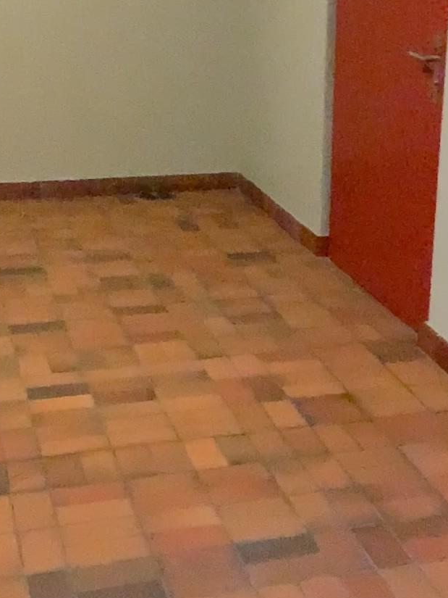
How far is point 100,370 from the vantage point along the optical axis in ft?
12.8

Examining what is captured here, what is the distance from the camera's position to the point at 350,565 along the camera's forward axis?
9.05ft

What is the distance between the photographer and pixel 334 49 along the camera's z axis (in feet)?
15.8

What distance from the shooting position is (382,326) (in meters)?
4.35

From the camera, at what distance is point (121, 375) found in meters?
3.87

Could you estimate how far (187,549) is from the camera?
2837 mm

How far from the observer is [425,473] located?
322cm

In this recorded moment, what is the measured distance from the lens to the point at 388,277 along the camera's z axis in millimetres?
4492
